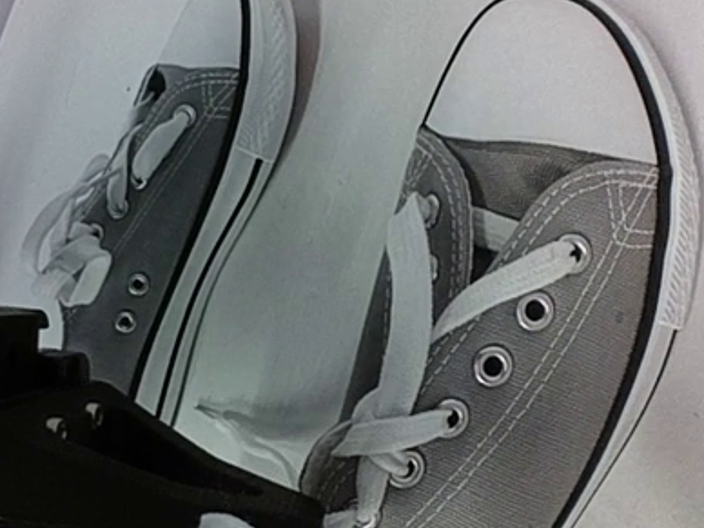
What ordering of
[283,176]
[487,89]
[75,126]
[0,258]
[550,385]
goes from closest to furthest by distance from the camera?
[550,385], [487,89], [283,176], [75,126], [0,258]

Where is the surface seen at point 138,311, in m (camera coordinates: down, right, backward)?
(0.020, -0.090, -0.253)

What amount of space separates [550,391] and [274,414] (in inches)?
5.24

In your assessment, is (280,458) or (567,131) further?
(280,458)

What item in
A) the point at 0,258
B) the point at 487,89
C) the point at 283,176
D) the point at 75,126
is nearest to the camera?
the point at 487,89

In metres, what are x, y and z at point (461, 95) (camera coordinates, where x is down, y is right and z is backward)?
(-0.048, 0.032, -0.173)

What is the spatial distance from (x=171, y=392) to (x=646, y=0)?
254 millimetres

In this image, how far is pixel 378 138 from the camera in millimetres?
243

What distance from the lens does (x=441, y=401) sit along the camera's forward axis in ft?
0.486

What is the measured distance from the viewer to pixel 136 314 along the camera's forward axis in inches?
9.96

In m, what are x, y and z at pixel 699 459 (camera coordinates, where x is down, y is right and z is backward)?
(0.054, 0.099, -0.153)

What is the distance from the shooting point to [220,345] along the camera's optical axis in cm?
27.5

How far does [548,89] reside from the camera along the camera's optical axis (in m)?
0.156

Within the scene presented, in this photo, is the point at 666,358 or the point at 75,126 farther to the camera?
the point at 75,126

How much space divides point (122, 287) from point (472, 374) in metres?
0.163

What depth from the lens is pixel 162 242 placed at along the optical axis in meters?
0.253

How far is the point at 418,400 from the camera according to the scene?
14.8 centimetres

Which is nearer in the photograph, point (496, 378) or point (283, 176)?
point (496, 378)

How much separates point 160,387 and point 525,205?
7.37 inches

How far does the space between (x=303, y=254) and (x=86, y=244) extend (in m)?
0.094

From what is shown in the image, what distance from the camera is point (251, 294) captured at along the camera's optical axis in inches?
10.57

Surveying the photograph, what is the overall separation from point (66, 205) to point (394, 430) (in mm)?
188

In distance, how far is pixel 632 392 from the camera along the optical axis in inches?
5.84
